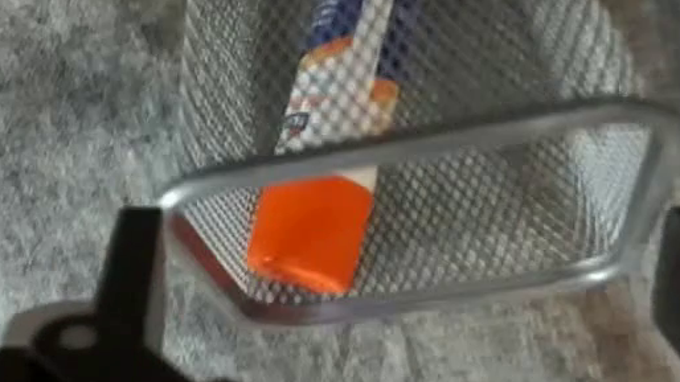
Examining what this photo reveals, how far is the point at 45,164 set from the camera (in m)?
0.29

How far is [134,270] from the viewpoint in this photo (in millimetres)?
133

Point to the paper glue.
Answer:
(344, 53)

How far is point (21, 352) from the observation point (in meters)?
0.11

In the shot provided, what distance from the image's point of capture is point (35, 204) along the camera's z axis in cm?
29.5

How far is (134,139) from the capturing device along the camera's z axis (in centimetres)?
28.8

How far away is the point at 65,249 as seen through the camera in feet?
0.99

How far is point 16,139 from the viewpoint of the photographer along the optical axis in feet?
0.93

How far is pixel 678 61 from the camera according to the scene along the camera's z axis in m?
0.28

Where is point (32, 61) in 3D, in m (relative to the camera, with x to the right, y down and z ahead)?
(-0.090, -0.038, 0.274)

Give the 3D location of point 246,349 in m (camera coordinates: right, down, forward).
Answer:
(-0.031, 0.052, 0.319)
